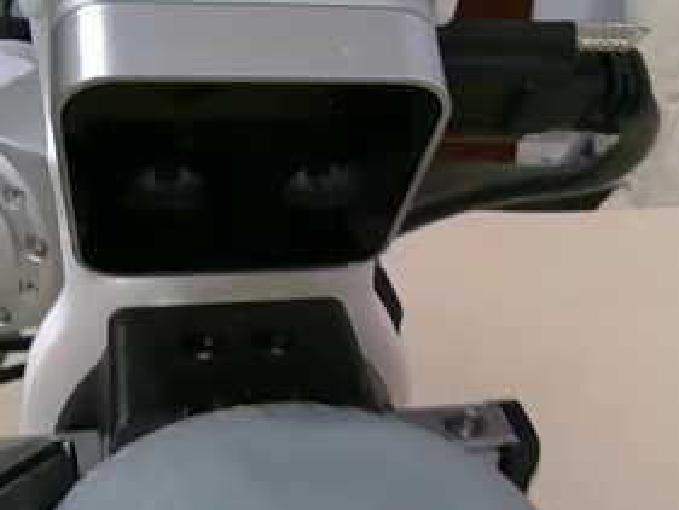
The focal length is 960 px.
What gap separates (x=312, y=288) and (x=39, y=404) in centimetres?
5.0

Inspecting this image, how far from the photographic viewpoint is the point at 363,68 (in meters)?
0.10

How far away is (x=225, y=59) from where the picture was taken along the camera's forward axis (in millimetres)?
98

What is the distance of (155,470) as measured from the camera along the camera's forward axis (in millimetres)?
87

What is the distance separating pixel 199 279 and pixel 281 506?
56 millimetres

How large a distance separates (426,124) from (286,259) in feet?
0.11

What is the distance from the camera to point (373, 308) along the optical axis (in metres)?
0.14

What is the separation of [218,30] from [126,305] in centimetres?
4.8

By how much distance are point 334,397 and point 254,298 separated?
2.1cm

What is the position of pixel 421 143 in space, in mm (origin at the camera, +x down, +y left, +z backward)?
(-12, -9, -111)

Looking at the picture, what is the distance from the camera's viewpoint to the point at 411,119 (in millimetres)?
107

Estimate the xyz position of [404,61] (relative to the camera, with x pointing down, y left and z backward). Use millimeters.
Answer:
(-20, -7, -102)

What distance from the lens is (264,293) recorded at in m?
0.14

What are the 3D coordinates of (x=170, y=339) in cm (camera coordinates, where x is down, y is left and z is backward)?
(1.2, 2.3, -12.8)

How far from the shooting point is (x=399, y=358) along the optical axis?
0.15 meters

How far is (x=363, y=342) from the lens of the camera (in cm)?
14.4

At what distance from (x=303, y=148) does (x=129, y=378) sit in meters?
0.04

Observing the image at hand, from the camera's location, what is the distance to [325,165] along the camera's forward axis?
0.11 meters
